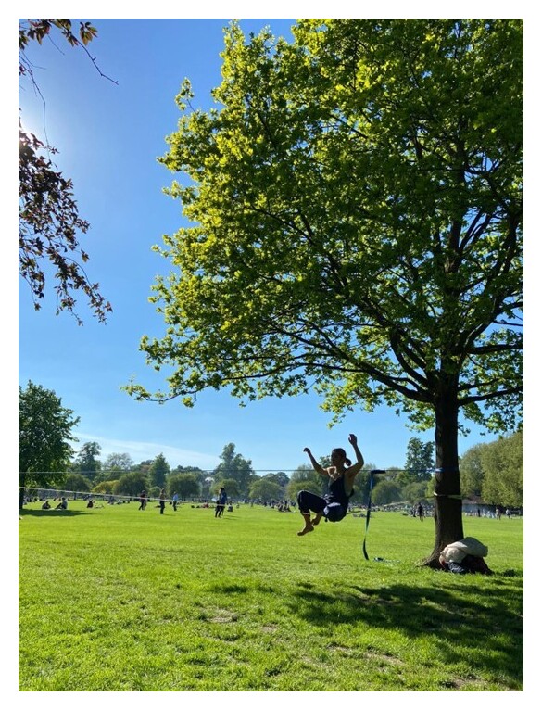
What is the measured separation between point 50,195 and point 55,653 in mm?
5494

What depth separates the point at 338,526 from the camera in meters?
30.7

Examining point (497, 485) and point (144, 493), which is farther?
point (497, 485)

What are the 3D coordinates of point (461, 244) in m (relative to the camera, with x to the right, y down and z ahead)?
(4.74, -2.75, 12.83)

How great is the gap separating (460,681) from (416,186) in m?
7.94

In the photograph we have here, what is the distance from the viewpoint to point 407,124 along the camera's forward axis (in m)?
9.95

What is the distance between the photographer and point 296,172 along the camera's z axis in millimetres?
10719

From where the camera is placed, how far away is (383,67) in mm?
10422

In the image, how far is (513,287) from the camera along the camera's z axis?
9.94 m

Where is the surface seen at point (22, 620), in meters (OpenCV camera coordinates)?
(-3.25, 3.47, 6.75)

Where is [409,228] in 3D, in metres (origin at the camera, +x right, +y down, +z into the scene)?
(2.69, -2.46, 10.05)

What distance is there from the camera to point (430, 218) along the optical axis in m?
9.97

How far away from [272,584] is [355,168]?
812cm

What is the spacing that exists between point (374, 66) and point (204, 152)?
14.2 feet

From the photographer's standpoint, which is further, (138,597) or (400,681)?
(138,597)

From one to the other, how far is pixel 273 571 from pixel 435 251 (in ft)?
24.5

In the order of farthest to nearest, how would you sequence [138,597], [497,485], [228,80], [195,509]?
[497,485] → [195,509] → [228,80] → [138,597]

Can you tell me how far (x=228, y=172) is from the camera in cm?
1129

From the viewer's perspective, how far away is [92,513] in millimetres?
36625

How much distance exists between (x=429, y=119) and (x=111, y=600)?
33.5 ft

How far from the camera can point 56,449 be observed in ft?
162

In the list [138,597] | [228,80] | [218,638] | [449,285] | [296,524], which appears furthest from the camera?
[296,524]

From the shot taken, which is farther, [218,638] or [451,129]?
[451,129]
